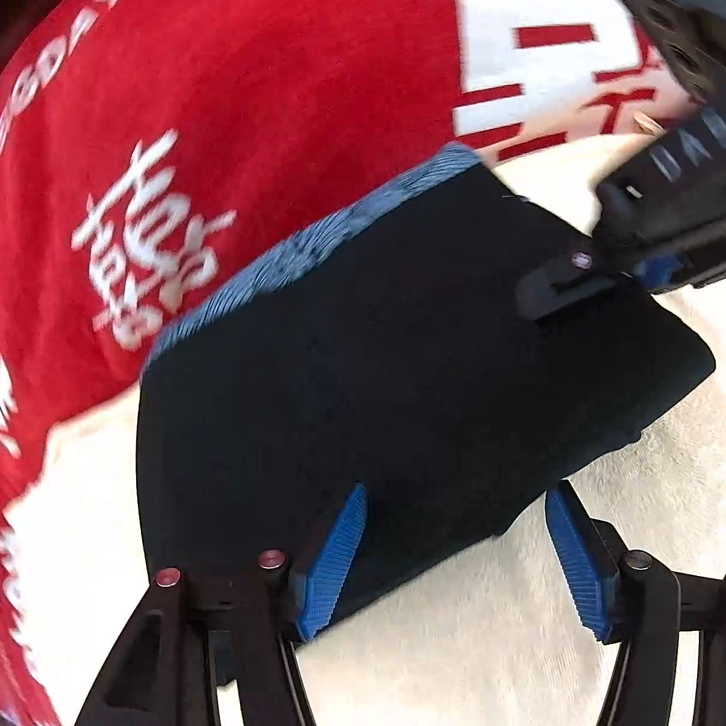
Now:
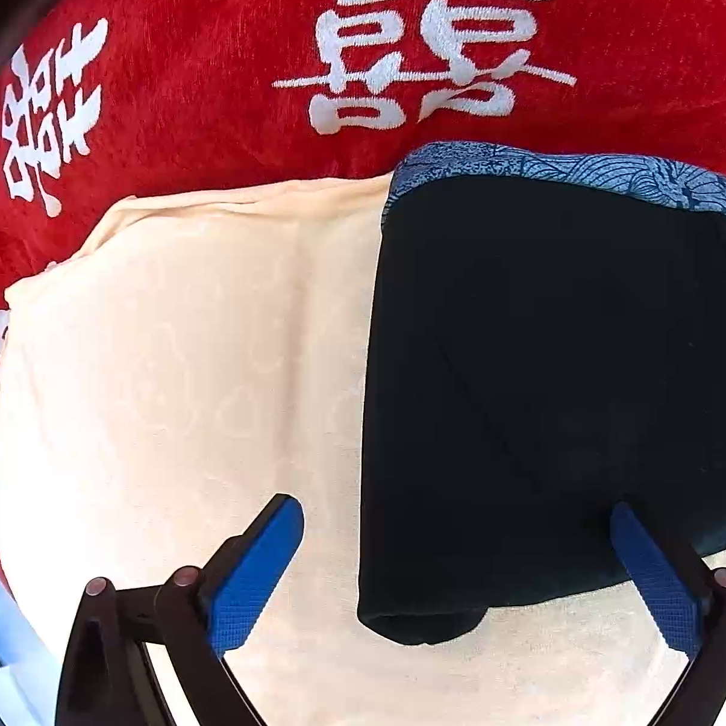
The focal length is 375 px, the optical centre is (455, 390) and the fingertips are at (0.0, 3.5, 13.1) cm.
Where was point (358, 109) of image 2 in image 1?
[137, 322]
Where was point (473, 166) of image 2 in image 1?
[169, 341]
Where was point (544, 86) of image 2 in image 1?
[224, 231]
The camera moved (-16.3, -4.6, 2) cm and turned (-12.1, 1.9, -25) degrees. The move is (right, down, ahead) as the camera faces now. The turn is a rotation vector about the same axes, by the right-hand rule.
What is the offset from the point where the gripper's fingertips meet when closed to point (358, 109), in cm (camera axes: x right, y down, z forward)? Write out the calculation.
Same point in image 1: (137, 322)
Lens distortion: too large to triangulate
Estimated depth ≈ 17.6 cm
Right of the camera ≈ -6.0 cm
Down from the camera ≈ -17.3 cm
From the fingertips = (right, down, depth) - fingertips = (-6.0, -17.3, 17.6) - (0.0, 3.5, 13.1) = (-6.0, -20.8, 4.5) cm
Is that point where the fingertips would close? no
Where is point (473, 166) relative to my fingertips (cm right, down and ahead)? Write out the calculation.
Same point in image 1: (169, 341)
Lens distortion: too large to triangulate
Estimated depth ≈ 14.2 cm
Right of the camera ≈ 0.8 cm
Down from the camera ≈ -9.8 cm
From the fingertips = (right, down, depth) - fingertips = (0.8, -9.8, 14.2) - (0.0, 3.5, 13.1) = (0.8, -13.3, 1.1) cm
Is that point where the fingertips would close? no
